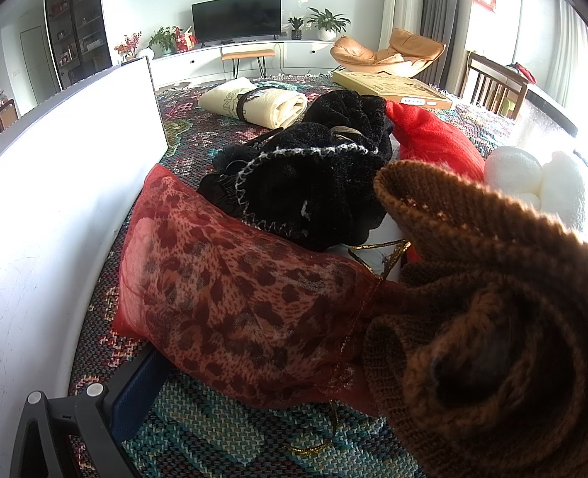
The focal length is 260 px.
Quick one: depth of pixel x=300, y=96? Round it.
roughly 10 inches

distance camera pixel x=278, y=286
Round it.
roughly 3 inches

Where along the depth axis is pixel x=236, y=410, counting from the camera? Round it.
roughly 3 inches

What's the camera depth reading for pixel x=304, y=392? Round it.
roughly 3 inches

